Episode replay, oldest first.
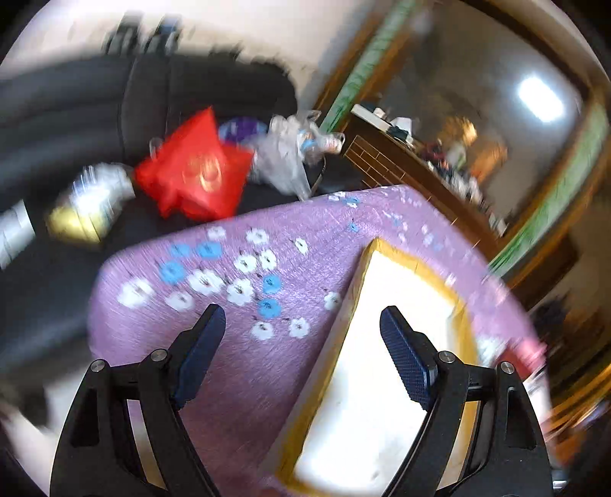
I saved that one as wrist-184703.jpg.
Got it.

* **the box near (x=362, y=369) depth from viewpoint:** 7.1 inches.
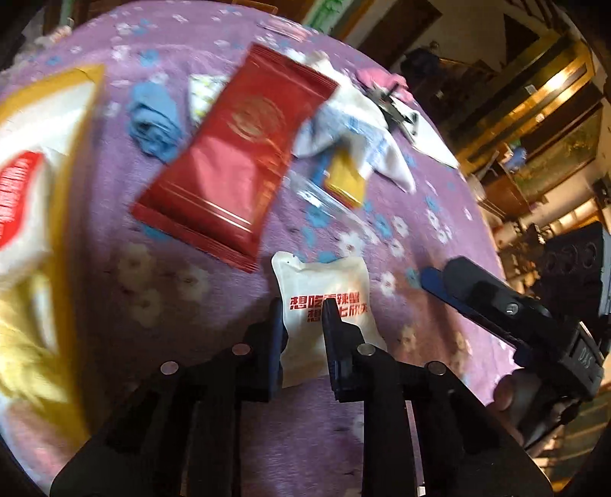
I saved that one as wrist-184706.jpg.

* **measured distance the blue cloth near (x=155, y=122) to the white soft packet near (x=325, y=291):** 5.7 inches.
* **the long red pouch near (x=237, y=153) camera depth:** 4.6 inches.
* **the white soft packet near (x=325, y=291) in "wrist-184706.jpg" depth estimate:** 5.4 inches.
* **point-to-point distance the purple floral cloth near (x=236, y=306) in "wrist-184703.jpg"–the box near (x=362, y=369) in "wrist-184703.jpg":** 4.7 inches.
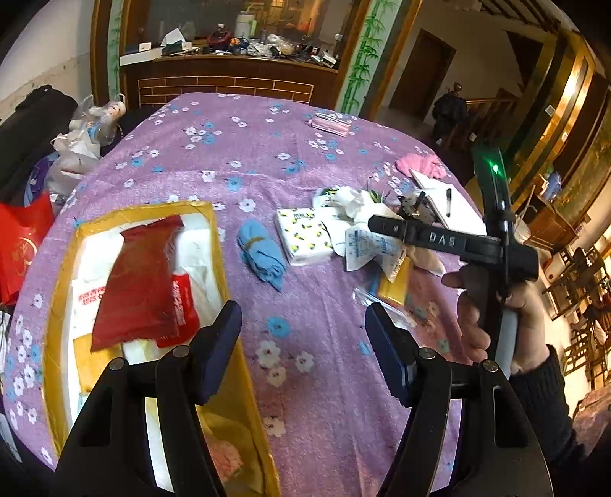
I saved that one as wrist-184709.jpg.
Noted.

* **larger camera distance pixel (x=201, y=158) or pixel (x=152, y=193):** Pixel (x=201, y=158).
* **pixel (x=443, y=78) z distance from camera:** 122.3 inches.
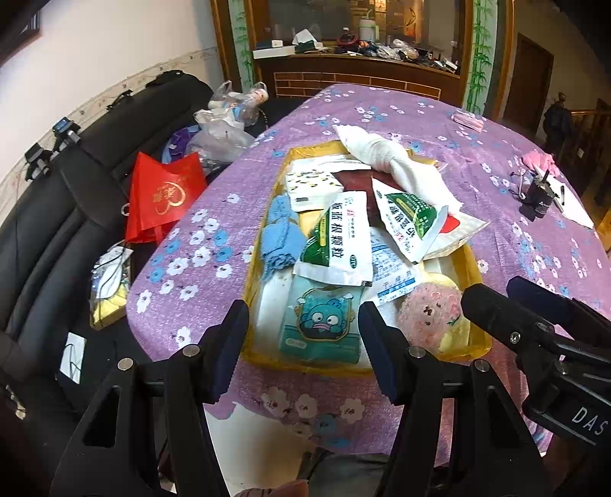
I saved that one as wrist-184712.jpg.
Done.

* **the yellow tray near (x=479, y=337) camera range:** 5.2 inches.
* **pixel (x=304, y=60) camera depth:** 39.9 inches.
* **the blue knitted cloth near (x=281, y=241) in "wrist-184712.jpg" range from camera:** 7.4 inches.
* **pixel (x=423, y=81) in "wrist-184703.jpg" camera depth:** 43.6 inches.
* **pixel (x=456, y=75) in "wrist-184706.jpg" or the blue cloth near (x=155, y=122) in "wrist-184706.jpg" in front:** The blue cloth near (x=155, y=122) in "wrist-184706.jpg".
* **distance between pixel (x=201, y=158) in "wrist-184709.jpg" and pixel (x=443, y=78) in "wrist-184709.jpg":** 204.1 inches.
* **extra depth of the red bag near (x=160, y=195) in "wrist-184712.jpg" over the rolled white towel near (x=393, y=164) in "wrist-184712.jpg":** 15.8 inches.
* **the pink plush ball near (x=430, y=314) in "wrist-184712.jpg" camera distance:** 5.9 inches.
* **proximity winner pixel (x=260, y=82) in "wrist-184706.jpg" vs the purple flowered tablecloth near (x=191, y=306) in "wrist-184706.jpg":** The purple flowered tablecloth near (x=191, y=306) in "wrist-184706.jpg".
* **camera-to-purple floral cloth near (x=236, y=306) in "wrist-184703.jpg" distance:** 6.8 inches.
